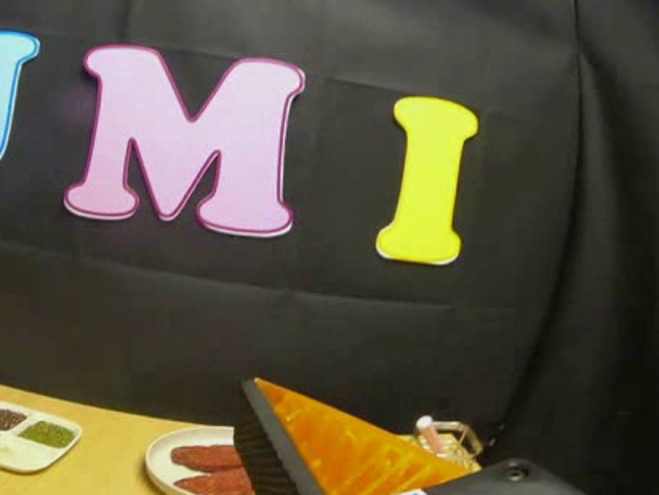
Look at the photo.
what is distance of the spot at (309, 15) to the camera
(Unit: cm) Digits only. 76.8
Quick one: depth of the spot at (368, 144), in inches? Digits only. 31.3
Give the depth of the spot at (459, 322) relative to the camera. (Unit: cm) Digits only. 84.9
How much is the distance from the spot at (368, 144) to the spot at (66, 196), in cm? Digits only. 46.7
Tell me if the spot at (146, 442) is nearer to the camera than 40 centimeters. No.
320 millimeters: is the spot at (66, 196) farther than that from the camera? Yes.
